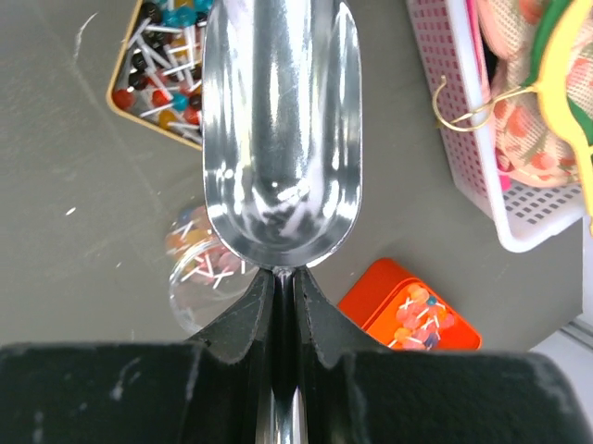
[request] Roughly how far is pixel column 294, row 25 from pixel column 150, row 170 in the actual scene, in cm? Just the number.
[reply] 24.2
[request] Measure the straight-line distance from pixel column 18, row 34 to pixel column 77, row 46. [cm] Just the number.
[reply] 3.6
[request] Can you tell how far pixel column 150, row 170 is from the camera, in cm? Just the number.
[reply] 31.3
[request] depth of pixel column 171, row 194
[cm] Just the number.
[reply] 32.7
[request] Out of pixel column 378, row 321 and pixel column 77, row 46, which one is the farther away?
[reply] pixel column 378, row 321
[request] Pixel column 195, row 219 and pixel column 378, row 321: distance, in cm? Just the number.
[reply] 27.7
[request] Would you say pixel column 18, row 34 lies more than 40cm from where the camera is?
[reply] no
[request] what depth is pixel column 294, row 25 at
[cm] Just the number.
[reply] 10.6
